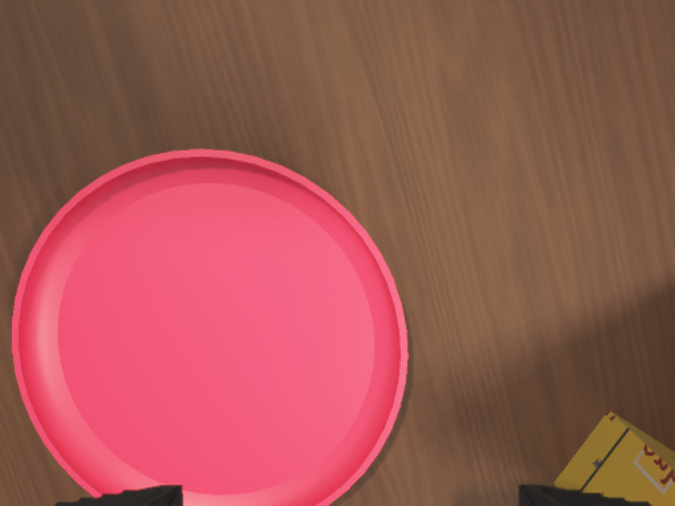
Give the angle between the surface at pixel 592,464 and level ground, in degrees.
90°.
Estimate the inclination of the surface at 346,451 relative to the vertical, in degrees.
59°.
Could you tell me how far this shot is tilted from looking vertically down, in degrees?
8°.
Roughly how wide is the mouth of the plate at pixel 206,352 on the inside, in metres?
0.17 metres.
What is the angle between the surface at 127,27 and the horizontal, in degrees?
0°.
